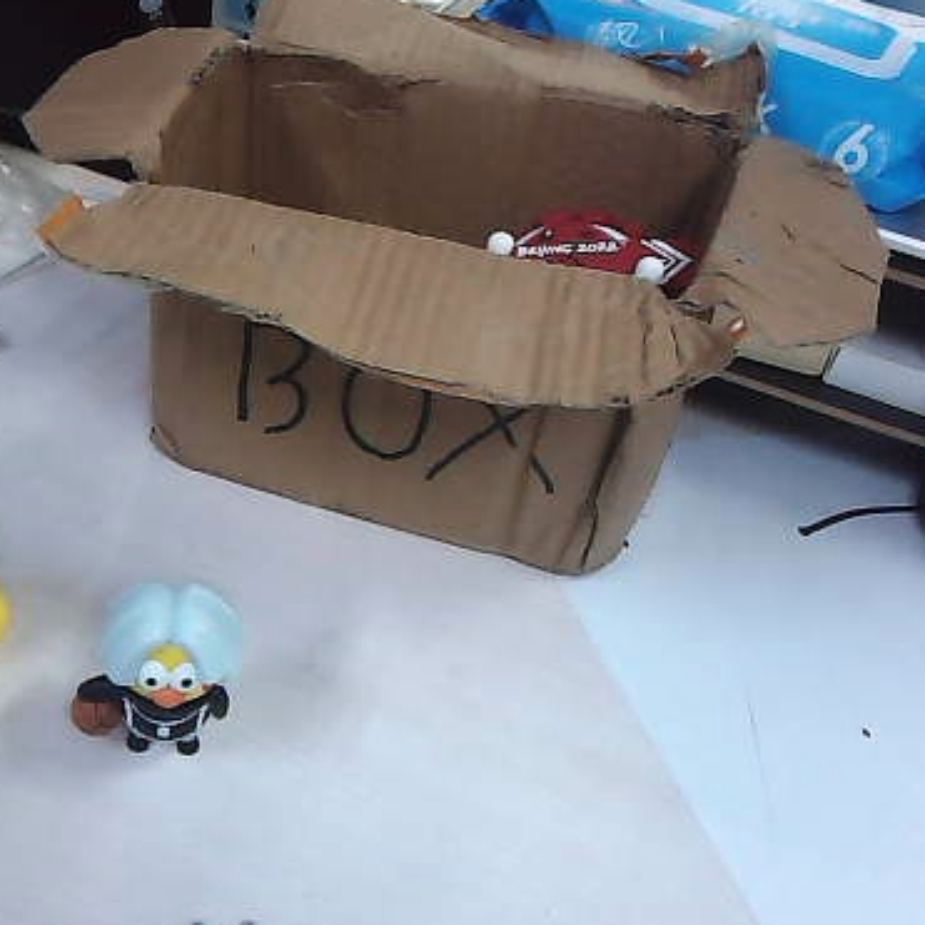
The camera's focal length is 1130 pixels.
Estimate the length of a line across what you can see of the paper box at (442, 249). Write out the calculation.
Real size ≈ 20.0 cm
Endpoints: (377, 518), (496, 29)
Size in the image = √((496 − 377)² + (518 − 29)²) = 503 px
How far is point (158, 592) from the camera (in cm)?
32.3
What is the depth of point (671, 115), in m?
0.416
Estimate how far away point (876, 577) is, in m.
0.472
